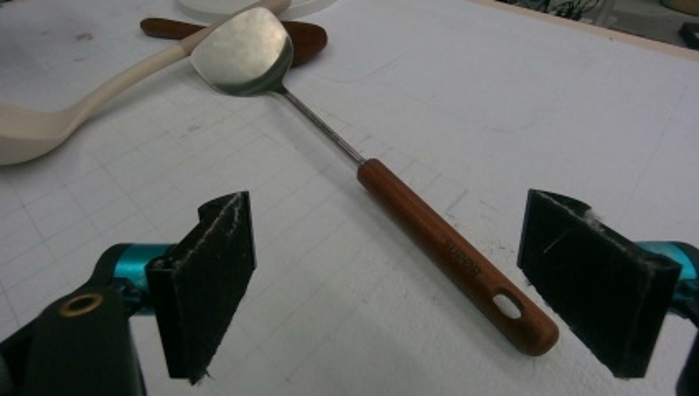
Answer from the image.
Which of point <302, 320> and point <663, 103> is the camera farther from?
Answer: Point <663, 103>
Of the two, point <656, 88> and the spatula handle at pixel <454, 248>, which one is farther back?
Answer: Point <656, 88>
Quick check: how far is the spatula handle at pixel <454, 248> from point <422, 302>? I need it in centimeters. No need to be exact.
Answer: Approx. 3 centimeters
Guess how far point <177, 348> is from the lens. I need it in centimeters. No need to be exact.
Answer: Approx. 7 centimeters
